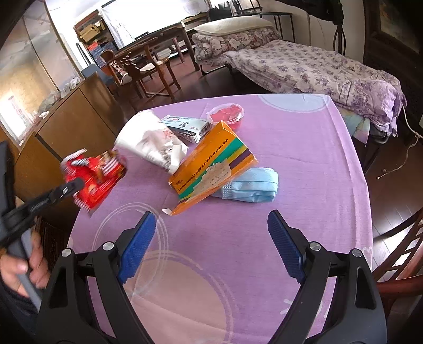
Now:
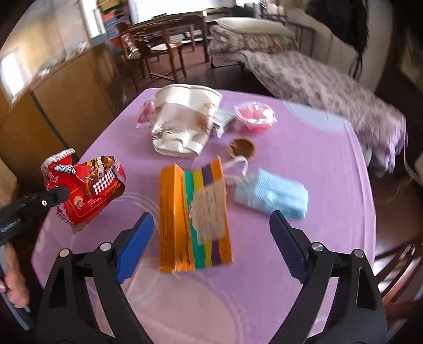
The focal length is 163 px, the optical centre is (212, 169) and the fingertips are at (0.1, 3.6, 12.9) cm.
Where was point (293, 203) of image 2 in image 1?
[259, 187]
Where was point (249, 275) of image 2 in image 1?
[232, 258]
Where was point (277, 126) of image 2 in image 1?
[251, 120]
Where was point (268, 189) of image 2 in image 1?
[233, 179]
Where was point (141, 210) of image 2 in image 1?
[142, 213]
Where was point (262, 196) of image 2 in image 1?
[229, 186]
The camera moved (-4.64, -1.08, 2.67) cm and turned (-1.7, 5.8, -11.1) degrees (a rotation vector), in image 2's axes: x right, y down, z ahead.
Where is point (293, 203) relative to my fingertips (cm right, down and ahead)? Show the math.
In image 1: (259, 187)
Lens distortion: too large to triangulate
Depth by eye: about 13.7 cm
Right of the camera: about 7.6 cm
Down from the camera: about 3.2 cm
Offset = (right, down, depth) - fingertips = (7.6, 3.2, 13.7) - (0.1, 3.6, 12.9) = (7.5, -0.4, 0.8) cm
Would closing now pinch that exact spot? no
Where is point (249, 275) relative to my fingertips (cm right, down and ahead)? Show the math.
In image 1: (232, 258)
Lens distortion: too large to triangulate
Depth by eye: about 12.3 cm
Right of the camera: about 3.4 cm
Down from the camera: about 9.6 cm
Offset = (right, down, depth) - fingertips = (3.4, 9.6, 12.3) - (0.1, 3.6, 12.9) = (3.3, 6.0, -0.6) cm
Would closing now pinch that exact spot? no
